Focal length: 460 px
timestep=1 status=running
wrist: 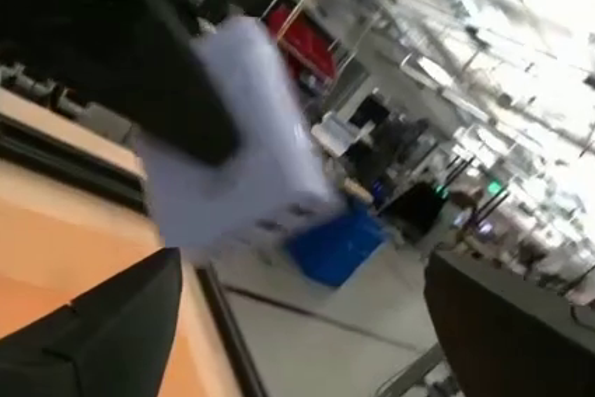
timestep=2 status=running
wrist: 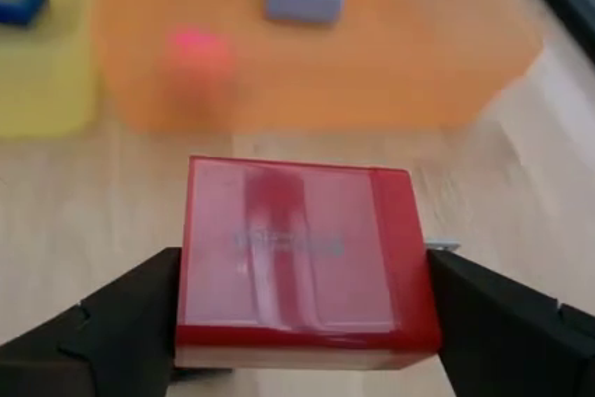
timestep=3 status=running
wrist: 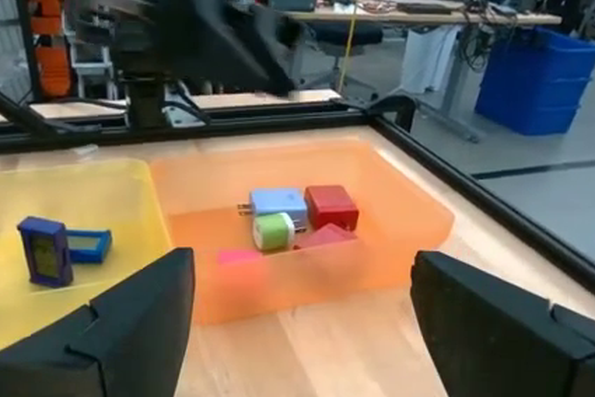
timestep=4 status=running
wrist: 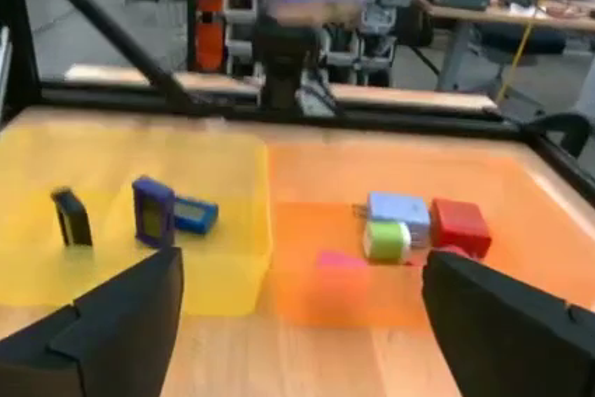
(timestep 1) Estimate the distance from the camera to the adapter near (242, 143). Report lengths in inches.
It's 4.8 in away.
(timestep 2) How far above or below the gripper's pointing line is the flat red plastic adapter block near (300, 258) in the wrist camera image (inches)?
I'd say 0.3 in up.
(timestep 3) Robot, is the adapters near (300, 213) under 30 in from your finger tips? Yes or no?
Yes
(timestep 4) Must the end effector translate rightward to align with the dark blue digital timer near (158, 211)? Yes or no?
No
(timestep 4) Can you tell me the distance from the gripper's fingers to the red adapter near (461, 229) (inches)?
Around 13.9 in to the red adapter near (461, 229).
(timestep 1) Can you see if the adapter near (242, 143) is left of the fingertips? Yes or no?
Yes
